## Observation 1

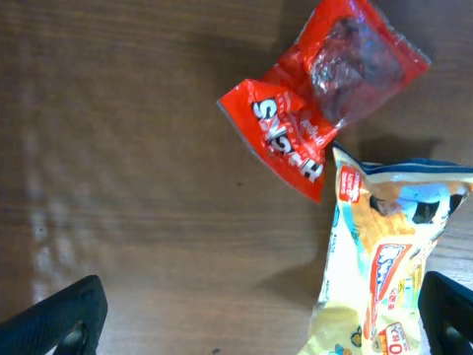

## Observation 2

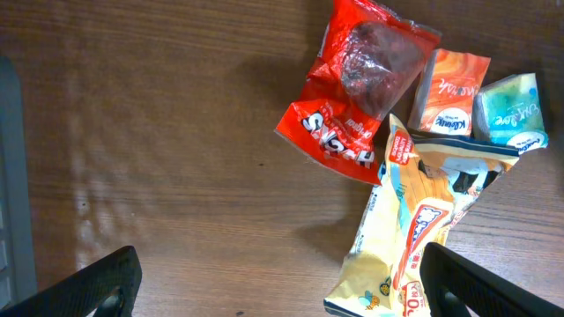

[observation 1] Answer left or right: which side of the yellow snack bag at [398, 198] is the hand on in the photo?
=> Left.
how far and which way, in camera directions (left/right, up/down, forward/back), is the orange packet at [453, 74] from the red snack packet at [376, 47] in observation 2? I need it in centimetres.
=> Right by 7.1 cm, down by 1.9 cm and forward by 1.0 cm.
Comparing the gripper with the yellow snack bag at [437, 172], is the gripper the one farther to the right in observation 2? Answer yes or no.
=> No.
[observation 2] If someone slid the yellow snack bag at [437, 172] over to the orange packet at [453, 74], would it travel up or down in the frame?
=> Up.
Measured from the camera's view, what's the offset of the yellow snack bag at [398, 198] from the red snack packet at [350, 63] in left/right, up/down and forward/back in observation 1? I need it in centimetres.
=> Right by 3.7 cm, down by 10.4 cm and back by 0.0 cm.
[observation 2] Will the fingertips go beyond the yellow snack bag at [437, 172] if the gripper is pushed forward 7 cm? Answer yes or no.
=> No.
